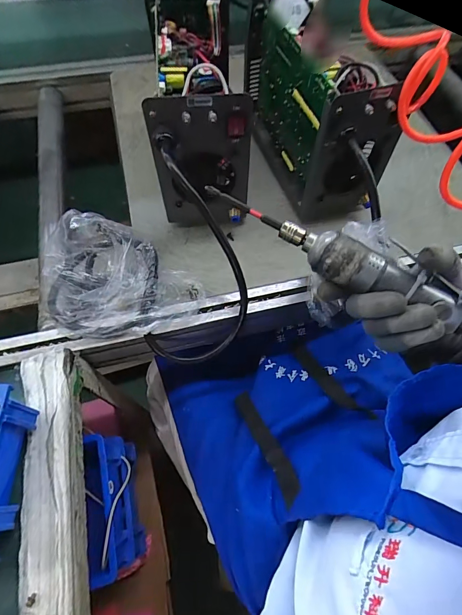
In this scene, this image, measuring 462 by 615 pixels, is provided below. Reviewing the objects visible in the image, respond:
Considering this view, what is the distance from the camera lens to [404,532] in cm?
19.4

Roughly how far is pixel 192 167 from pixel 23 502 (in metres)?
0.442

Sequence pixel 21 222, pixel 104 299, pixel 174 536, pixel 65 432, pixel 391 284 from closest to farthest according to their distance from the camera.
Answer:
pixel 391 284 → pixel 65 432 → pixel 104 299 → pixel 174 536 → pixel 21 222

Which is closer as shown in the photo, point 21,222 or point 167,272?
point 167,272

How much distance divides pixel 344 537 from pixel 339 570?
1.9 centimetres

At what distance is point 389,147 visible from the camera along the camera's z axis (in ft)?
1.578

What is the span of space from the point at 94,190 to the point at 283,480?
4.960ft

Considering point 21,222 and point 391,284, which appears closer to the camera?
point 391,284

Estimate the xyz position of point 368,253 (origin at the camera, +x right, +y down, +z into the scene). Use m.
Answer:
(0.119, -0.046, 0.297)

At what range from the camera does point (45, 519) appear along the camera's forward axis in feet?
1.162

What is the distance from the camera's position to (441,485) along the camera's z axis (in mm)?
205

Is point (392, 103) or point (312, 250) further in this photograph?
point (392, 103)

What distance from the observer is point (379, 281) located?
0.297 m

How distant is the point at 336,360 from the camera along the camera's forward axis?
21.20 inches

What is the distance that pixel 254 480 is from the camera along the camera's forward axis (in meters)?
0.418

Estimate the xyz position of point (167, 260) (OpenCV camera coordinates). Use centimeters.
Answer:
(-9.6, -7.1, 53.1)

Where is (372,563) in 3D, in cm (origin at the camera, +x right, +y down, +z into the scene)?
(8.2, 14.8, 19.3)

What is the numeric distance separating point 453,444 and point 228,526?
324mm

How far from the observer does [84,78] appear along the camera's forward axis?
2.639 feet

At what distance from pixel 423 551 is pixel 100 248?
49.3 cm

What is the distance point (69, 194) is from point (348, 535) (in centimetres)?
175.6

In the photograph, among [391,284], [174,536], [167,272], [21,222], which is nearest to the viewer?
[391,284]

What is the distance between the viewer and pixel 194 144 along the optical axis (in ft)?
1.440
